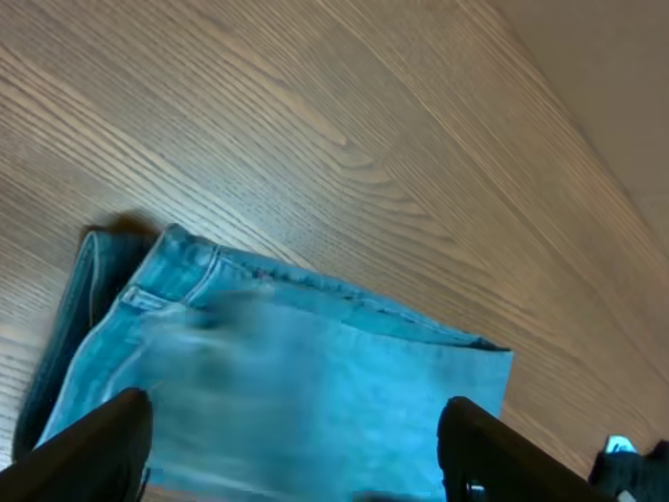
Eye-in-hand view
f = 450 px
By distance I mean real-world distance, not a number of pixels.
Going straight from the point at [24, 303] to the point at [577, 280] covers 68.8 centimeters.
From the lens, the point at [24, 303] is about 30.9 centimeters away.
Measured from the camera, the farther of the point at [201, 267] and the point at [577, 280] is the point at [577, 280].
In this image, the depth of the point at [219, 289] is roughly 37.4 centimeters.
